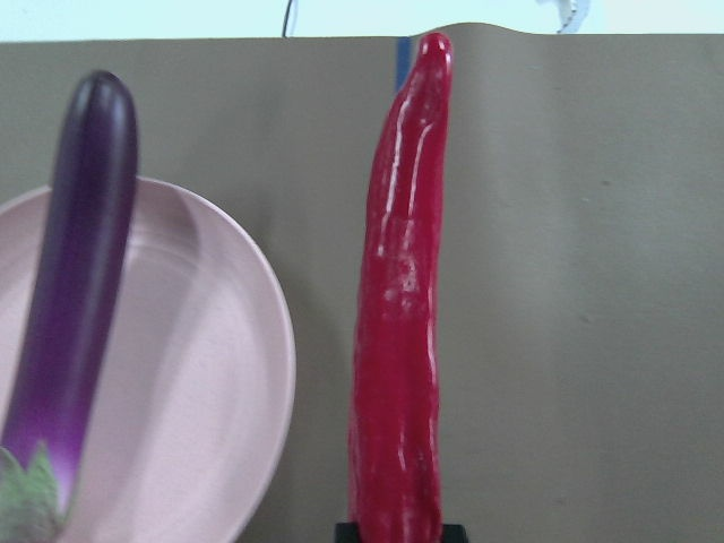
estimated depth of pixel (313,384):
0.280 metres.
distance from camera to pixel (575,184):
0.311 metres.
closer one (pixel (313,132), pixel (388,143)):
Pixel (388,143).
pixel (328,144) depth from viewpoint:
0.340 metres.
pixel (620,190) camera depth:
0.307 metres.
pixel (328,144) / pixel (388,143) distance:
0.167 metres.
